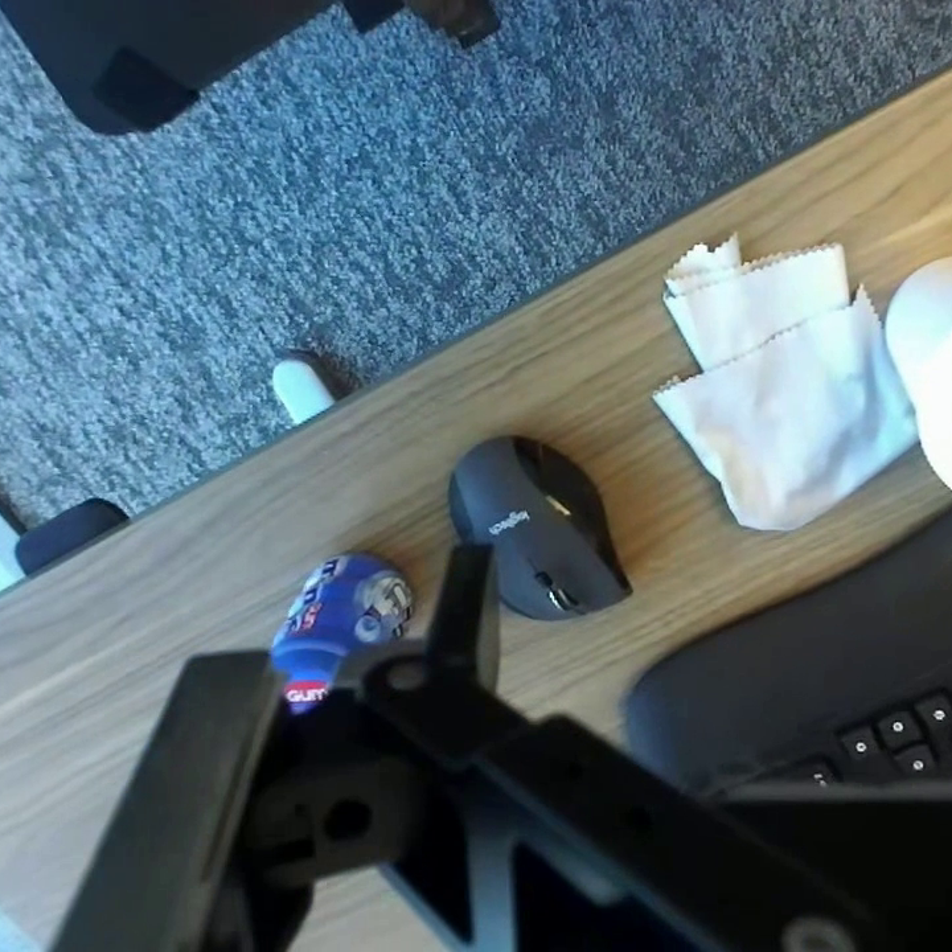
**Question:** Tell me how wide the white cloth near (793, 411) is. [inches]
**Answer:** ~4.0 inches

